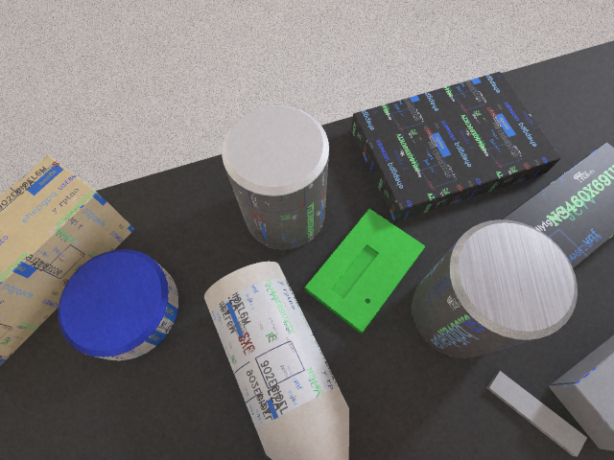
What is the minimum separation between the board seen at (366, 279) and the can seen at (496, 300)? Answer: around 1.4cm
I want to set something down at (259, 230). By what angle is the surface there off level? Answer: around 90°
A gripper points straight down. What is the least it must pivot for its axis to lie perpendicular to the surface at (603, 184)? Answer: around 0°
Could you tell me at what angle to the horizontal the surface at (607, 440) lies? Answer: around 90°
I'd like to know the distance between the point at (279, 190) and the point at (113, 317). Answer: around 16.3cm
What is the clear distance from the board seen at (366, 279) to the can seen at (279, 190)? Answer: around 2.3cm
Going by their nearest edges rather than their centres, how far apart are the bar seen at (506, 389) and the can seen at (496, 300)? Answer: around 1.6cm
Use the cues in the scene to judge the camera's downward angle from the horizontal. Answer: around 67°
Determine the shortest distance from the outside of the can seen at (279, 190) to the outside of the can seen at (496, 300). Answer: around 9.7cm
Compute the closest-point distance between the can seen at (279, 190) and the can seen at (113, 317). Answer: around 7.8cm
